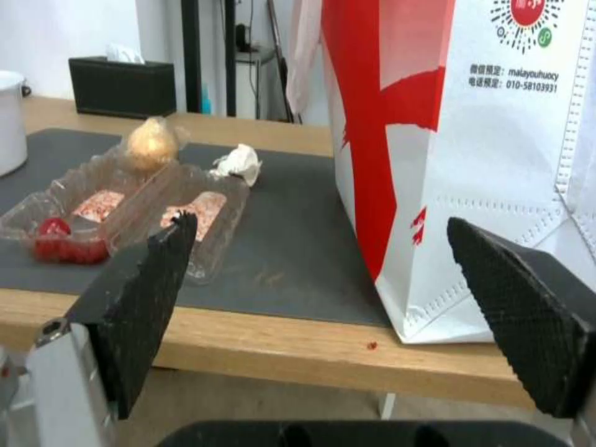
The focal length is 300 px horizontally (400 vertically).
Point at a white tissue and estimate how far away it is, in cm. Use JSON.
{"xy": [118, 53], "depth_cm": 75.9}
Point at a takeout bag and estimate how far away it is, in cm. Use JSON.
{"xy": [462, 100], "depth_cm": 20.9}
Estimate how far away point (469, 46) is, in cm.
20.1
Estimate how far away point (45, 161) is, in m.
0.495
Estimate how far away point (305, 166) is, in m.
0.582
